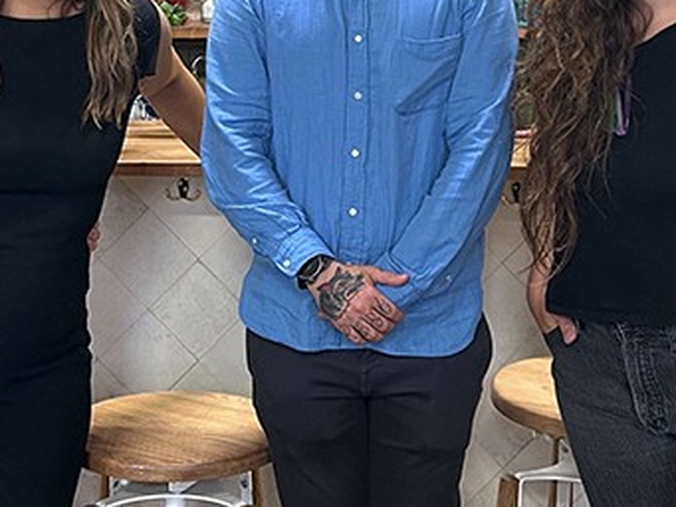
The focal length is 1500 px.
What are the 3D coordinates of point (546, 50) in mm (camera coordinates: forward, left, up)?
(1980, -272, 267)

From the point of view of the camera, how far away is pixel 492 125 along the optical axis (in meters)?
2.17

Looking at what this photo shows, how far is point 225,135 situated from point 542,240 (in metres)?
0.50

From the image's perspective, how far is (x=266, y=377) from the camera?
7.35 ft

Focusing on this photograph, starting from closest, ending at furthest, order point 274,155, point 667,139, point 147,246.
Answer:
point 667,139
point 274,155
point 147,246

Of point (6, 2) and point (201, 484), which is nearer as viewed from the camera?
point (6, 2)

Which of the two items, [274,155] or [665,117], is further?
[274,155]

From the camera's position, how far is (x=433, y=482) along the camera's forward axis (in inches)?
87.3

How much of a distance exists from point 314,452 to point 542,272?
17.0 inches

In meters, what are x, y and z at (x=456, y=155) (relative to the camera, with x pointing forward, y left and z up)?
(2.18, -0.17, 0.14)

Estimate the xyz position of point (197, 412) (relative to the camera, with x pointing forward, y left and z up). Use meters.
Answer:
(2.53, 0.24, -0.27)

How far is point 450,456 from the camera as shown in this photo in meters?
2.22

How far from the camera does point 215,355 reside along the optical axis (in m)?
2.90

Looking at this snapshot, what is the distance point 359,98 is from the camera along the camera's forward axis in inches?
86.0

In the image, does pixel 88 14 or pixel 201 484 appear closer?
pixel 88 14

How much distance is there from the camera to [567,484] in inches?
110

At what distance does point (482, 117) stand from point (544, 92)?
0.21 meters

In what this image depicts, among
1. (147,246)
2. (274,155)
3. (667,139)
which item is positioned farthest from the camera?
(147,246)

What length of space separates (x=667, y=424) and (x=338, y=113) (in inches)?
25.2

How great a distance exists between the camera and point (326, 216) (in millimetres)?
2204

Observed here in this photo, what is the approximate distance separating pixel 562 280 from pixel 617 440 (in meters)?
0.22

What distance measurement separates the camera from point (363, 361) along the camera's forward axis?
2196 mm

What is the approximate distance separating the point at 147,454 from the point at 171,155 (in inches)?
27.3
